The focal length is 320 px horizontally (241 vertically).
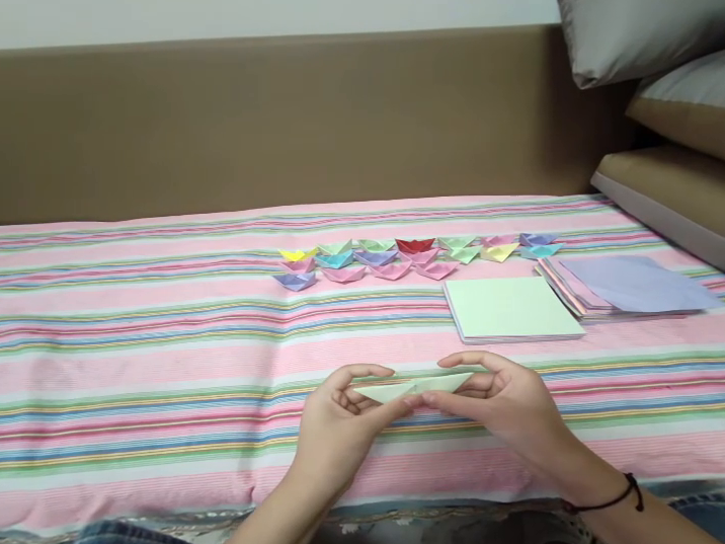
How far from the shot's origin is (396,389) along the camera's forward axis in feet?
0.804

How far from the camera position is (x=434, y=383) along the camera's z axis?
242 mm

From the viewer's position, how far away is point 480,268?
1.695 ft

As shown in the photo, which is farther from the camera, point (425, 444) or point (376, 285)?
point (376, 285)

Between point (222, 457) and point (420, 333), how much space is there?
271mm

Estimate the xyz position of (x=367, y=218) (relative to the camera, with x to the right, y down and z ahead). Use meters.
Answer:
(0.010, -0.133, 0.646)

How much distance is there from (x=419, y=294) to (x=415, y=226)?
0.649 feet

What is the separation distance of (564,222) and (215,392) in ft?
2.198

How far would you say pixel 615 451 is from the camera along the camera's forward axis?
0.253 meters

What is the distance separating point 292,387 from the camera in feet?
1.149

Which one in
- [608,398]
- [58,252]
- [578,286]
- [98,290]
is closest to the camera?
[608,398]

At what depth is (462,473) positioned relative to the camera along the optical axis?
0.845 feet

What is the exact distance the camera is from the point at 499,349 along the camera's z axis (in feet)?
1.215

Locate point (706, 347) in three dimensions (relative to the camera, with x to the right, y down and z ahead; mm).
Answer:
(396, 114, 351)

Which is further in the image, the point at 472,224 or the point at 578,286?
the point at 472,224

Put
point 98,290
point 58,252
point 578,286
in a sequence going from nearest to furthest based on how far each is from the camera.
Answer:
1. point 578,286
2. point 98,290
3. point 58,252

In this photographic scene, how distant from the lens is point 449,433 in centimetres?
28.2

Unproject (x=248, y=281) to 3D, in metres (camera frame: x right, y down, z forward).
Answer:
(-0.178, 0.020, 0.512)

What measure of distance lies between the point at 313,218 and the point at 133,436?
538 millimetres

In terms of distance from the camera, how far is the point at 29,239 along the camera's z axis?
70.9cm

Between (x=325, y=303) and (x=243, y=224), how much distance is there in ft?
1.152

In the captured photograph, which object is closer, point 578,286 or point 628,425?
point 628,425

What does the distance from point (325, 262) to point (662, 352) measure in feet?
1.538
